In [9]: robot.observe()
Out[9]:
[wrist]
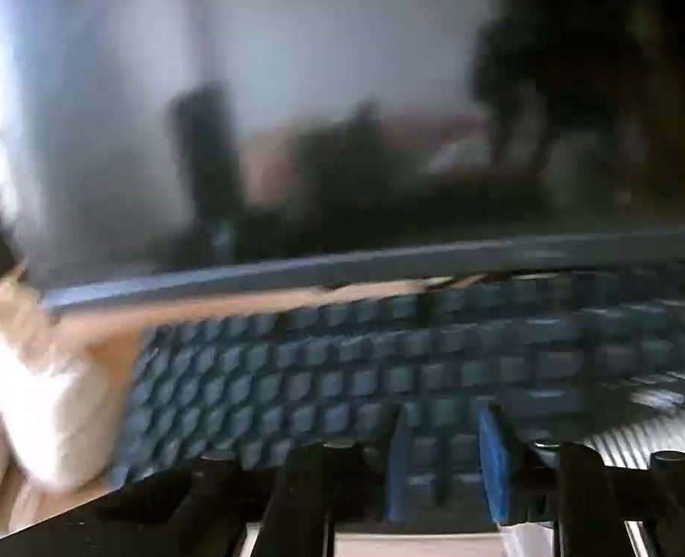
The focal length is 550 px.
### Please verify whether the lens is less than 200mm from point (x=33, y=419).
no

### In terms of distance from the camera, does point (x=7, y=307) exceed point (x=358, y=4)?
yes

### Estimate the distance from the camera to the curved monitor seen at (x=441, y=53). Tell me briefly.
Estimated at 209mm.

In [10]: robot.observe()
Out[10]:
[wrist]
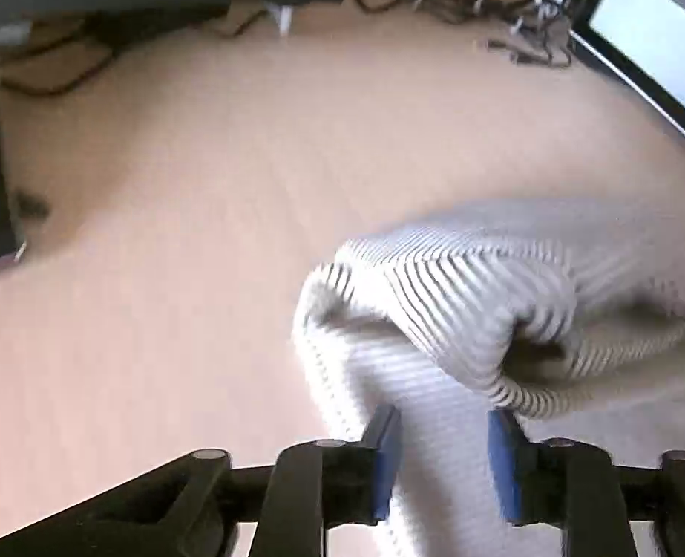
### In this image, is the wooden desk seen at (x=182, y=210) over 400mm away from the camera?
no

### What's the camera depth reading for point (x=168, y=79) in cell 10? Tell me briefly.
353mm or so.

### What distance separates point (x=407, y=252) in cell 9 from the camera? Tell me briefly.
Roughly 258mm.

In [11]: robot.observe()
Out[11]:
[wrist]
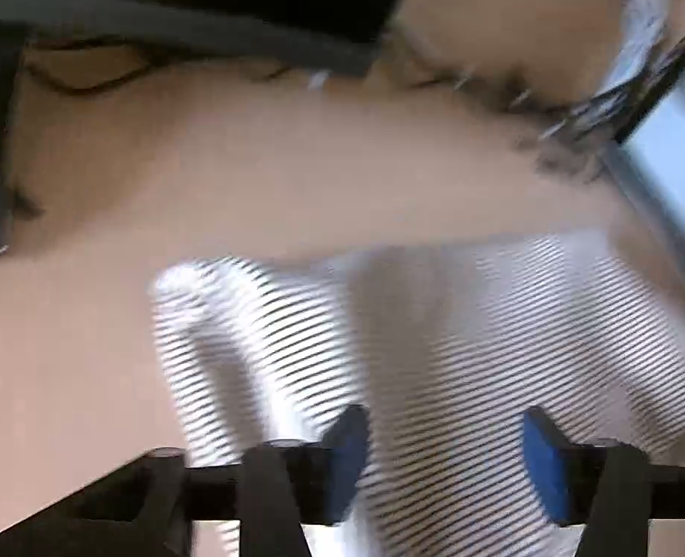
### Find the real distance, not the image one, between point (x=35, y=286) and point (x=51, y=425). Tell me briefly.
67mm or so.

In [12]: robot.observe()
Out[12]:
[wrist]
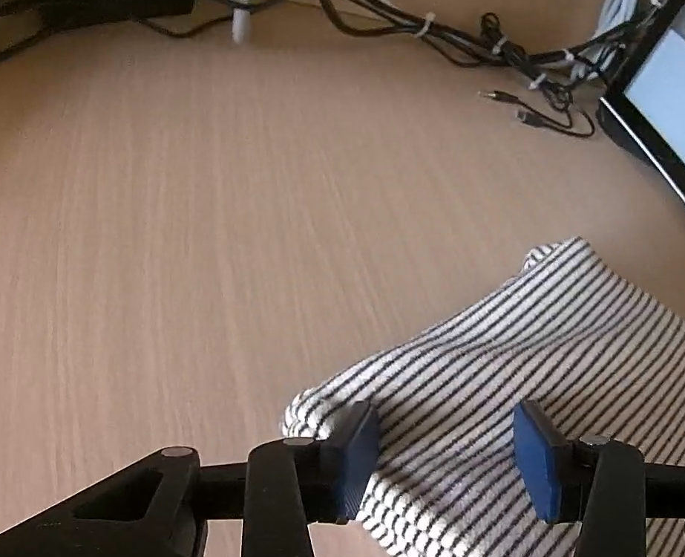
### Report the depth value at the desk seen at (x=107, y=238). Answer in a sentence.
I'd say 224mm.

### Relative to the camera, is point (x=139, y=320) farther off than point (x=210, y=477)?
yes

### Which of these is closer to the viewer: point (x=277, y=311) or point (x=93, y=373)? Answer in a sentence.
It's point (x=93, y=373).

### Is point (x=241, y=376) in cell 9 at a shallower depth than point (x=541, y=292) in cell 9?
no

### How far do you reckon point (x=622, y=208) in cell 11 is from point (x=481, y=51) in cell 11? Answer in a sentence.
It comes to 216mm.

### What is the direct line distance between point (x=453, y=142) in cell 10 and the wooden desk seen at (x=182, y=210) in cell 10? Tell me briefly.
~190mm

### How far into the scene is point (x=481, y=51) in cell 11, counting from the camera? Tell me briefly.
Depth: 520mm.

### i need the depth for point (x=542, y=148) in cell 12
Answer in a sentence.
Its depth is about 400mm.

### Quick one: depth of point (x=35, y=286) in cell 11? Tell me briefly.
227mm from the camera.

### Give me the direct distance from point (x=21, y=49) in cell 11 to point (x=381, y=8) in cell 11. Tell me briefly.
About 199mm, straight-line.

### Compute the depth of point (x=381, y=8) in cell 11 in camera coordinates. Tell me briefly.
Looks like 258mm.

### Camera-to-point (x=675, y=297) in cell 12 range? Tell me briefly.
Maybe 330mm.

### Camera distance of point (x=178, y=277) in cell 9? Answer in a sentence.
It's 307mm away.

